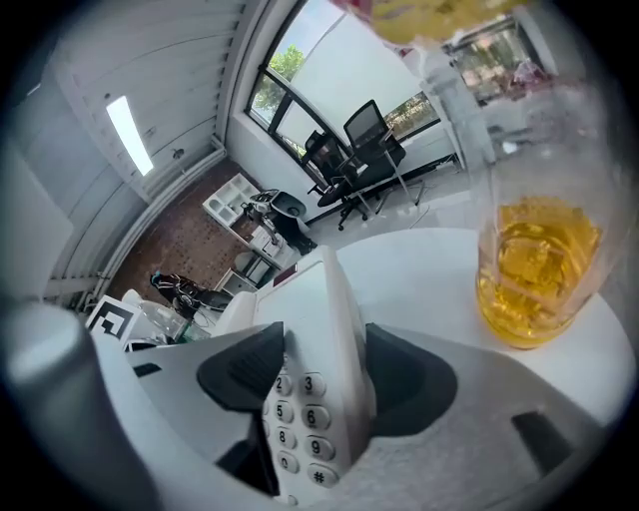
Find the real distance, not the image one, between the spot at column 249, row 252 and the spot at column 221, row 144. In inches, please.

94.1 inches

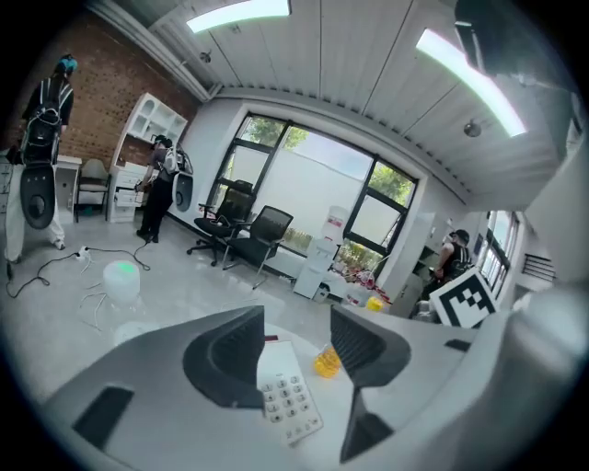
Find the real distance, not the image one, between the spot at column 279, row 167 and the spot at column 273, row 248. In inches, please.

58.1 inches

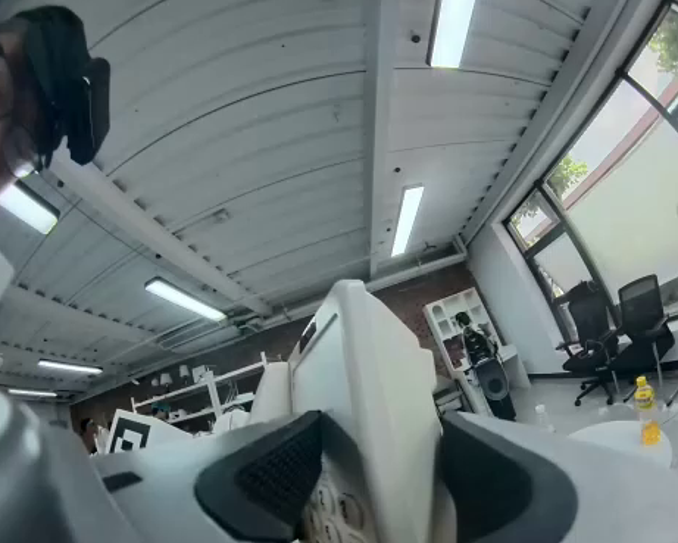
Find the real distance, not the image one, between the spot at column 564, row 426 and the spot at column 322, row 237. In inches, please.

130.6 inches

